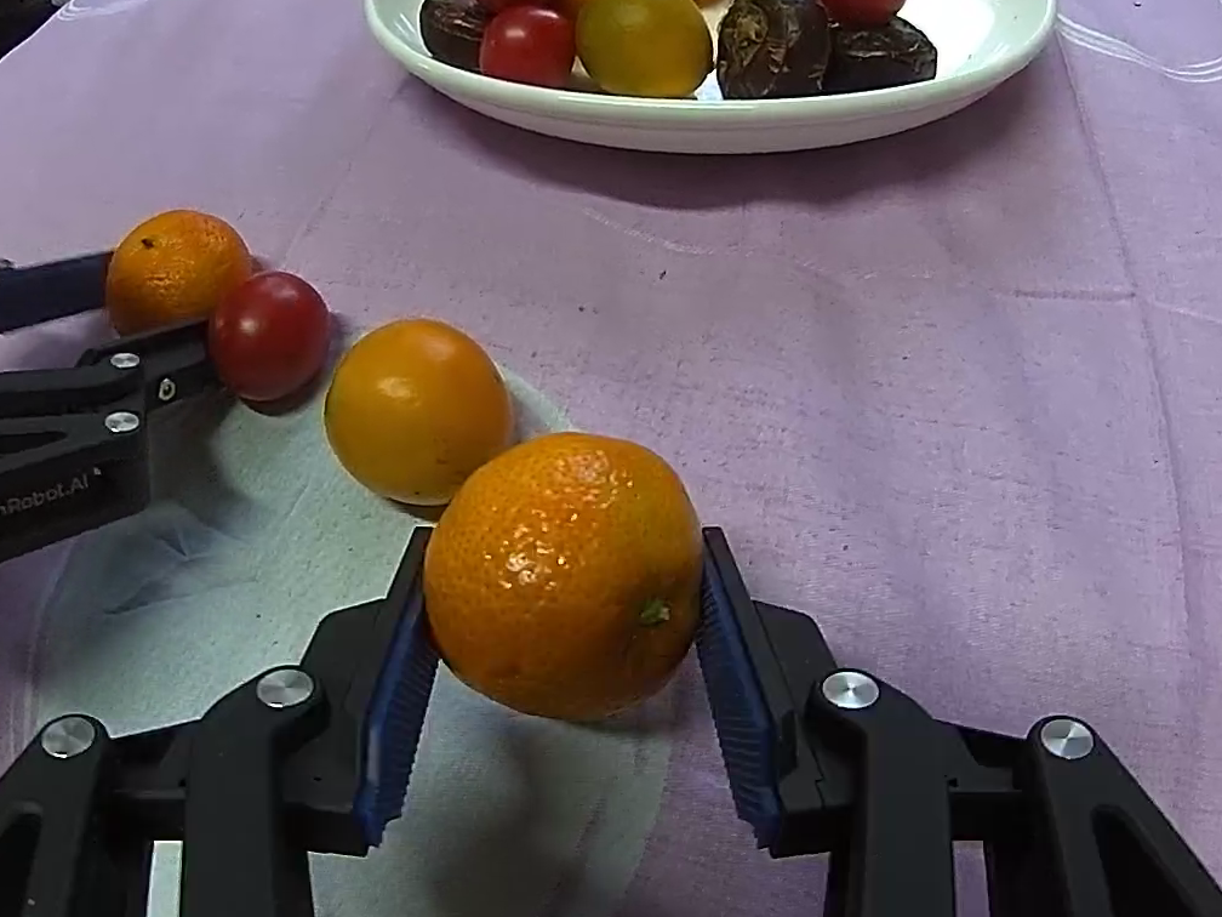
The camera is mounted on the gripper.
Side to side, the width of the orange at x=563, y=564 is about 3.8 cm.
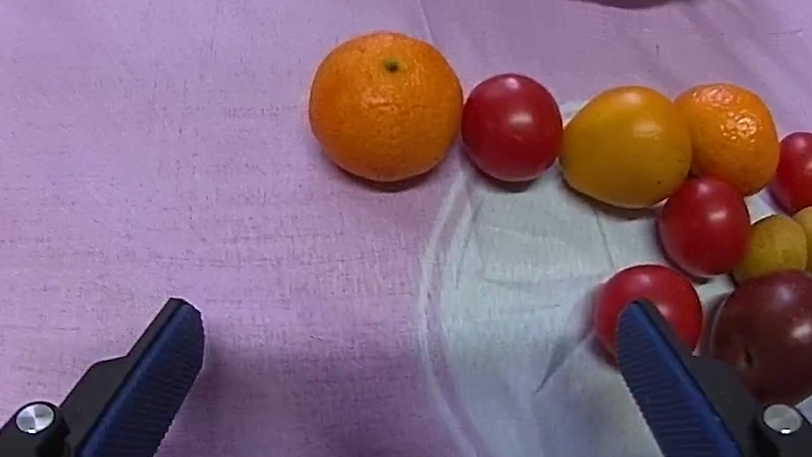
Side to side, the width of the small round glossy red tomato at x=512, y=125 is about 2.9 cm.
